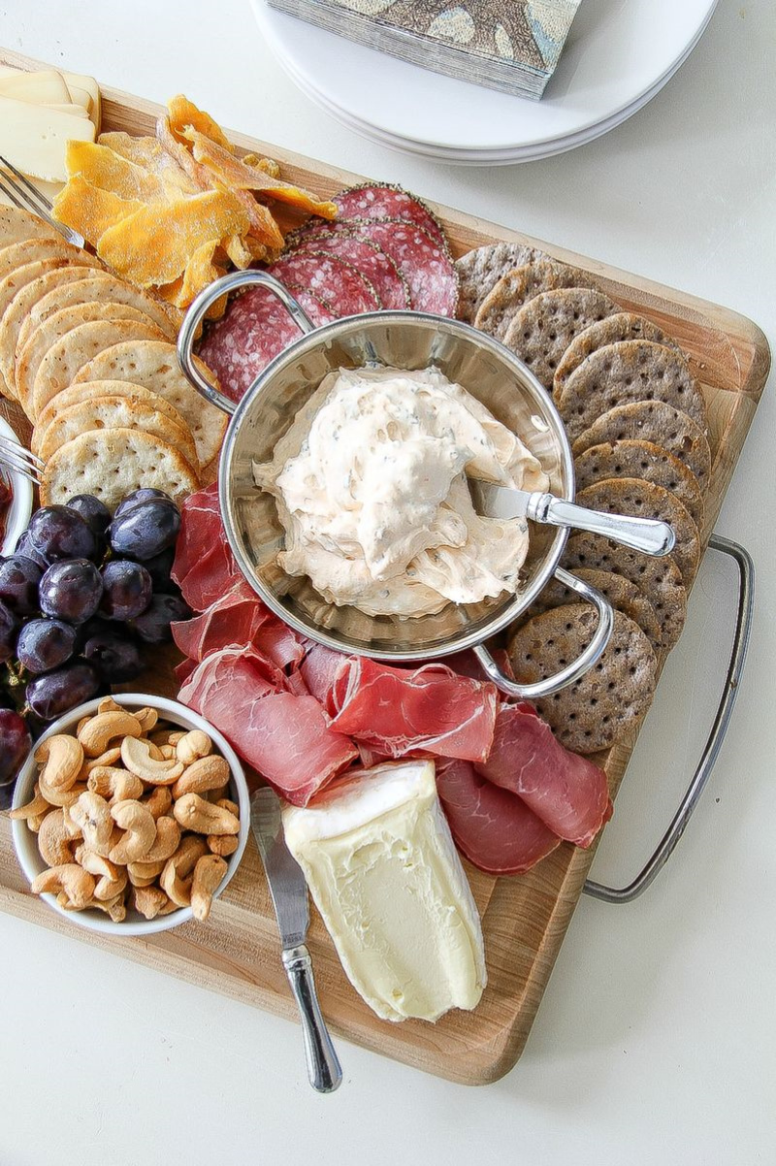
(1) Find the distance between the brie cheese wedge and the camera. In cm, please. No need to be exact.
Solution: 58
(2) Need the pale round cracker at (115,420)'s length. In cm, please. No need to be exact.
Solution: 6
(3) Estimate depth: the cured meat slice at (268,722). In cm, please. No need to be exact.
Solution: 58
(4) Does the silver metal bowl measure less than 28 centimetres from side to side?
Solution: yes
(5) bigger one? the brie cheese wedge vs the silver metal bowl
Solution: silver metal bowl
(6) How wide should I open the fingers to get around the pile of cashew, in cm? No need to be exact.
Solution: 9
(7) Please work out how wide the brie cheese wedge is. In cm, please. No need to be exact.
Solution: 6
